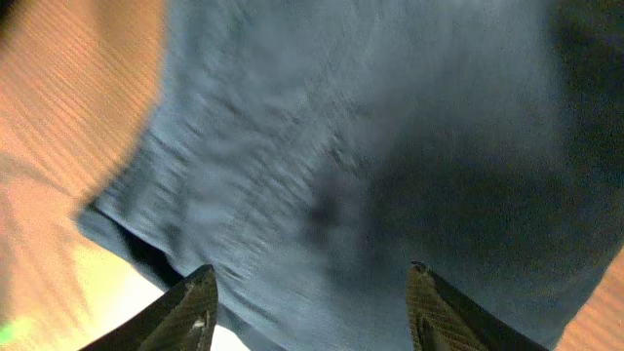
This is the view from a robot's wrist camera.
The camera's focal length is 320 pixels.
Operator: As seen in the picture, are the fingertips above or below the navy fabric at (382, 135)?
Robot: Below.
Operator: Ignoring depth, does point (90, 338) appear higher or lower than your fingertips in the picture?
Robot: Lower.
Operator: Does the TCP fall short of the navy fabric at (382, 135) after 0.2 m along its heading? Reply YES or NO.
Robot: NO.
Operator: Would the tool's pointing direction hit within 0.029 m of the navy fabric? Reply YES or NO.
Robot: NO.
